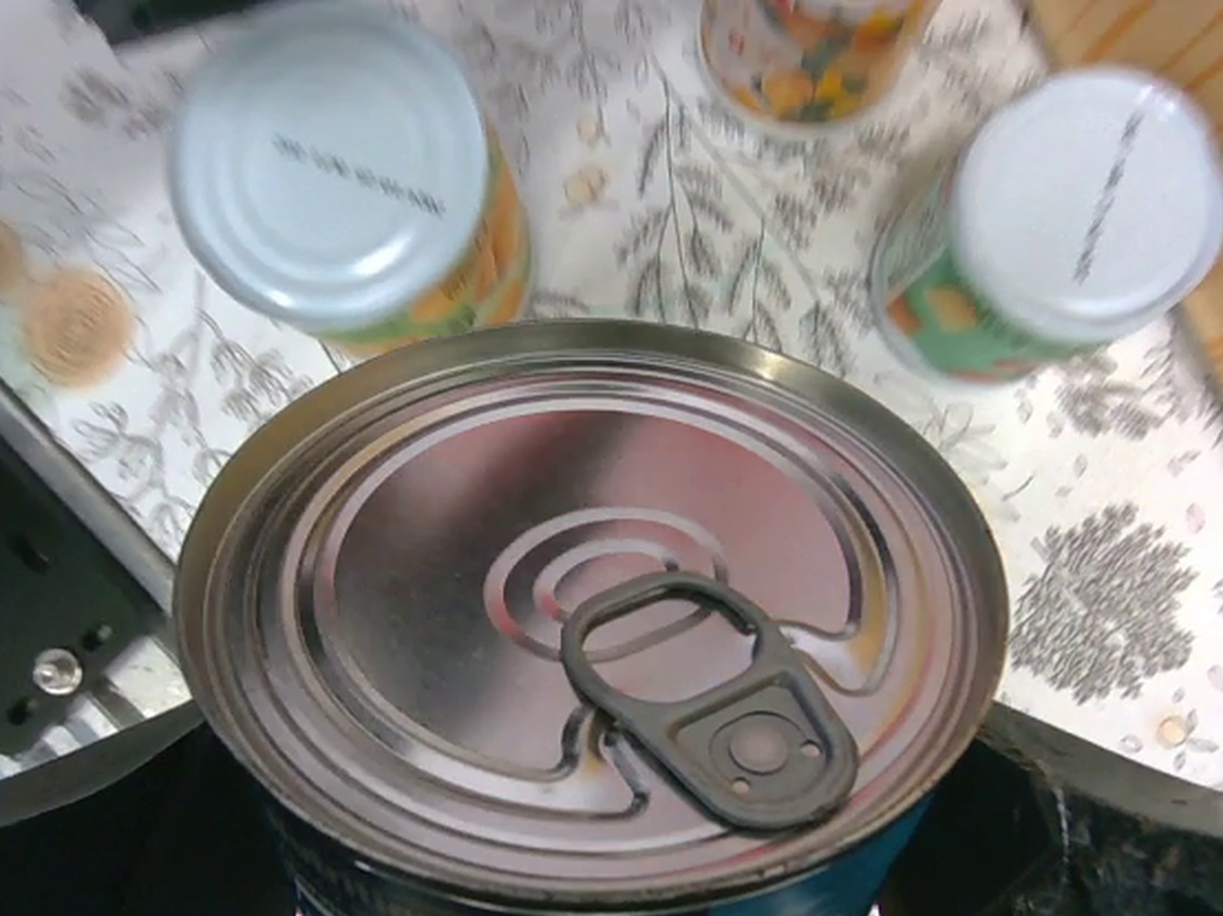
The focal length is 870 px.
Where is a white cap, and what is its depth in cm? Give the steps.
Position in the image: (1089, 208)
Edge pixels: (970, 280), (1208, 133)
Span in pixels = √((1208 − 970)² + (280 − 133)²) = 280 px
Actual span ≈ 6.5 cm
Depth = focal length × actual span ÷ span in pixels = 870 × 6.5 ÷ 280 = 20.2 cm
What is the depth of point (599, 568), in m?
0.09
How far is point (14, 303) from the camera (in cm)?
28.8
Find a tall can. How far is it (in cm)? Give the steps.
Position in the image: (800, 65)
Edge pixels: (705, 66), (899, 66)
Span in pixels = 899 − 705 = 194 px
Actual span ≈ 5.7 cm
Depth = focal length × actual span ÷ span in pixels = 870 × 5.7 ÷ 194 = 25.6 cm
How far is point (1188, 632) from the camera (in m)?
0.27
